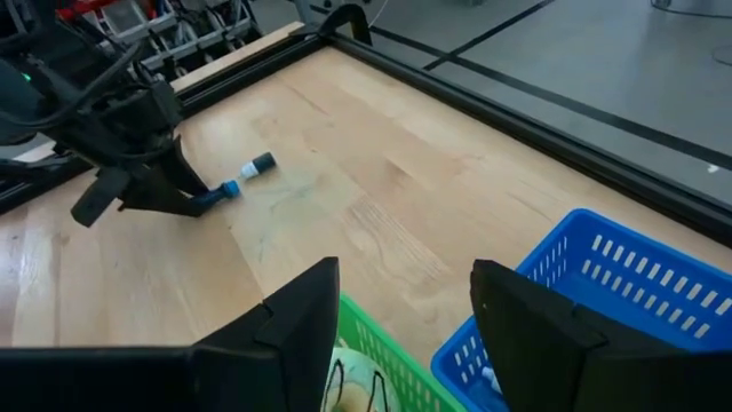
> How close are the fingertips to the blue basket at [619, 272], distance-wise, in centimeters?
About 21.3cm straight-line.
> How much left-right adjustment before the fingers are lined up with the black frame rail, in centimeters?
Should be 22.7cm to the right.
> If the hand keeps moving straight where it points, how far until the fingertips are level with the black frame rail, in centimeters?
The black frame rail is 17.6cm ahead.
